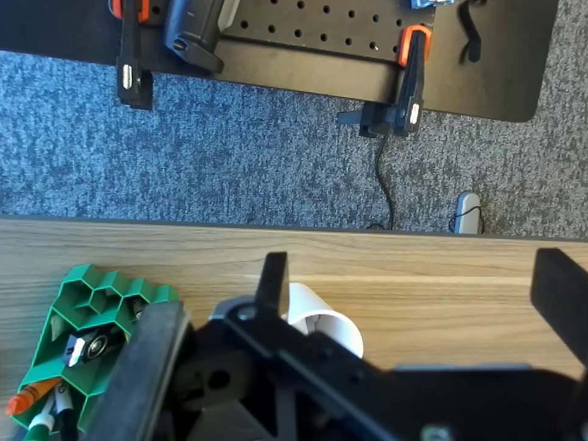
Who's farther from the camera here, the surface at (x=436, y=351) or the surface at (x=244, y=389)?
The surface at (x=436, y=351), I'd say.

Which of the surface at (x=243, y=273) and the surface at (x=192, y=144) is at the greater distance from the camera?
The surface at (x=192, y=144), it's more distant.

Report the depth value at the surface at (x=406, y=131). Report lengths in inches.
Around 16.8 inches.

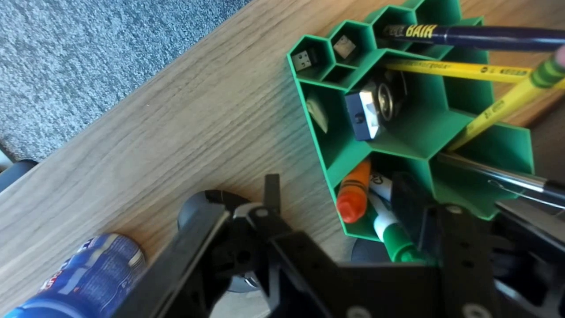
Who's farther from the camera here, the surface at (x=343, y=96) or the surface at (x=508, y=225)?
The surface at (x=343, y=96), I'd say.

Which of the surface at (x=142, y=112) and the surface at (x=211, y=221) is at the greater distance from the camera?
The surface at (x=142, y=112), it's more distant.

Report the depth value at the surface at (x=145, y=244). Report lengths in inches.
Around 11.2 inches.

